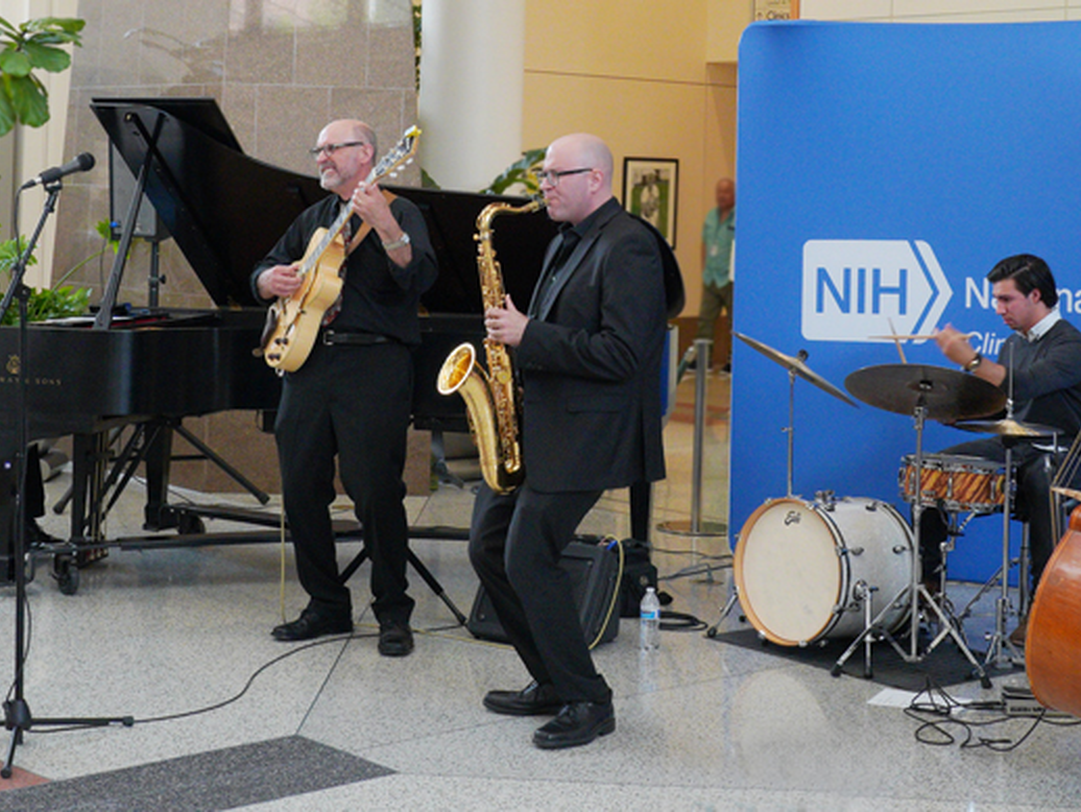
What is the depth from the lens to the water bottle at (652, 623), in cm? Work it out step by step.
Edges: (651, 586), (649, 651)
Physical span across the line of sight ≈ 22.8 cm
Span in pixels = √((651 - 649)² + (651 - 586)²) = 65 px
Focal length ≈ 1560 px
Distance = focal length × physical span / span in pixels = 1560 × 22.8 / 65 = 547.2 cm
